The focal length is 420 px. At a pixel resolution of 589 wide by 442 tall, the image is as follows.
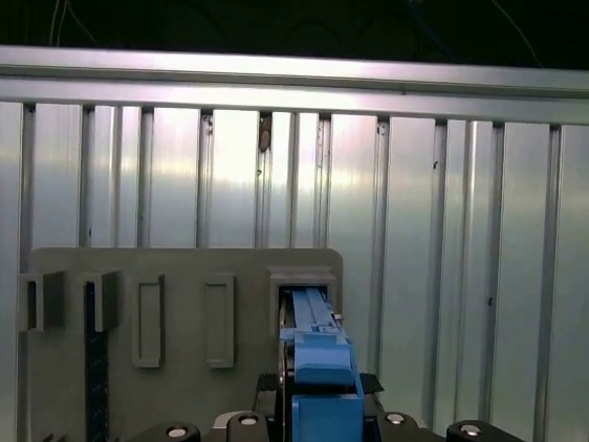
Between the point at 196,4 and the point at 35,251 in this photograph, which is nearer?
the point at 35,251

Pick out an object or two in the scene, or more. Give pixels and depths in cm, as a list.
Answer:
- holder [186, 290]: 27.1 cm
- table [479, 238]: 28.9 cm
- disk [322, 369]: 12.4 cm

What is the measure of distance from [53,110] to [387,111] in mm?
226

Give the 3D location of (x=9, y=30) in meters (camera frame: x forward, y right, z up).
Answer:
(1.077, -0.744, 0.498)

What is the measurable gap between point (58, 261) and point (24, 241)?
0.109 ft

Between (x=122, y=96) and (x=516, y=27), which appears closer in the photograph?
(x=122, y=96)

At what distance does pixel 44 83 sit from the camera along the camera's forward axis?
27.9 cm

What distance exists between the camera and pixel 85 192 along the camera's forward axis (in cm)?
28.1

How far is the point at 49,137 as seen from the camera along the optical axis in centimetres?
27.9

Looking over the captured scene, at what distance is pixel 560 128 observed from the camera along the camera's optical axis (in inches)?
11.49

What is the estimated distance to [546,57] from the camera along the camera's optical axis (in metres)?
1.118

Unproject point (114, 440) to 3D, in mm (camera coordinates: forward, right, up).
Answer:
(265, -118, -144)

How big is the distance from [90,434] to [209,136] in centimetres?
20.6

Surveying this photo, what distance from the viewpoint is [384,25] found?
1.099 meters

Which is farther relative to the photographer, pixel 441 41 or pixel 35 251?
pixel 441 41

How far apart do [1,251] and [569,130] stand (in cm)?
40.0

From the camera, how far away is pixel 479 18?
3.650ft

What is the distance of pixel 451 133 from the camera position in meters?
0.289
